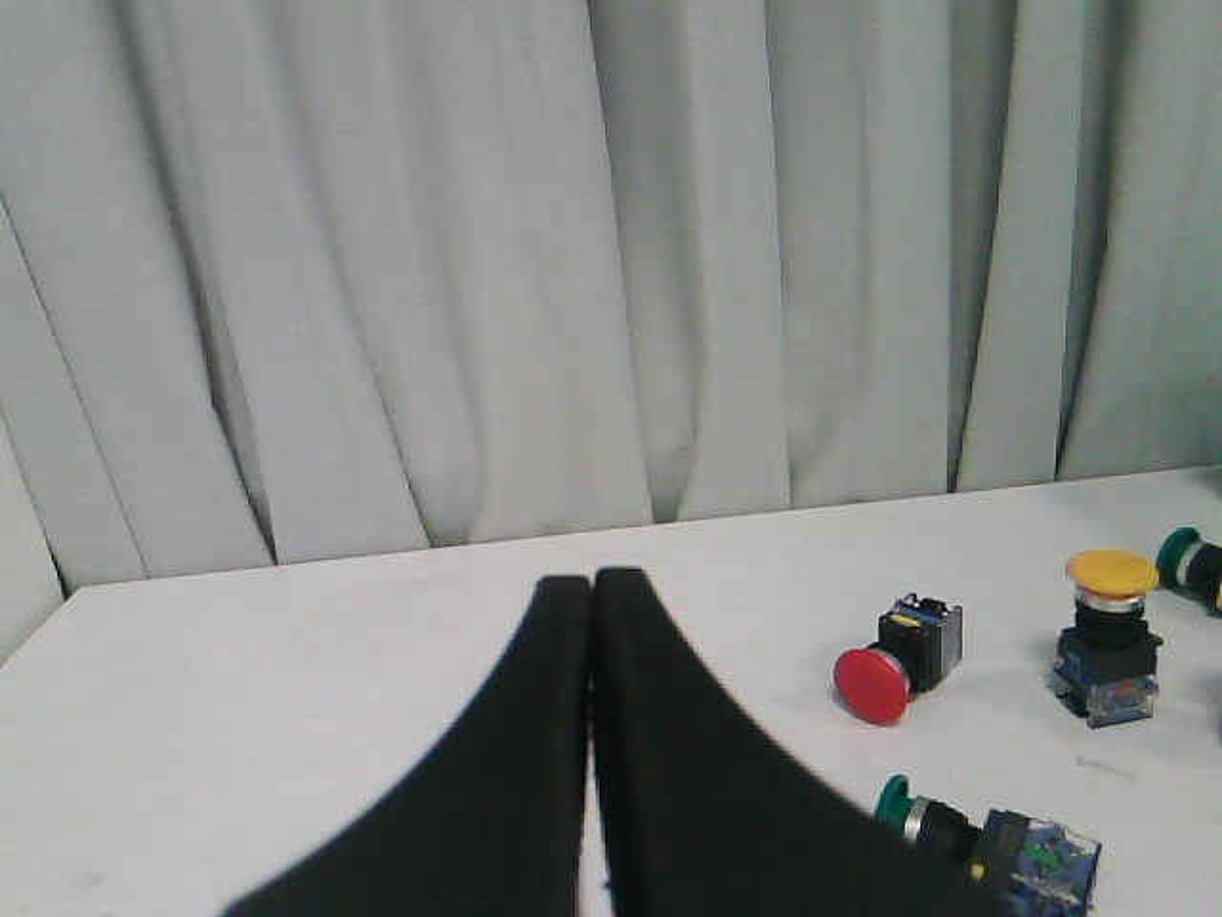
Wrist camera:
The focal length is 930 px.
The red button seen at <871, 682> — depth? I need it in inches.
18 inches

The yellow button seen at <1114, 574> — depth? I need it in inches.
17 inches

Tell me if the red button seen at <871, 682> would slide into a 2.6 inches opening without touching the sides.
yes

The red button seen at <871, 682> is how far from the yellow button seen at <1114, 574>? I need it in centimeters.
12 centimeters

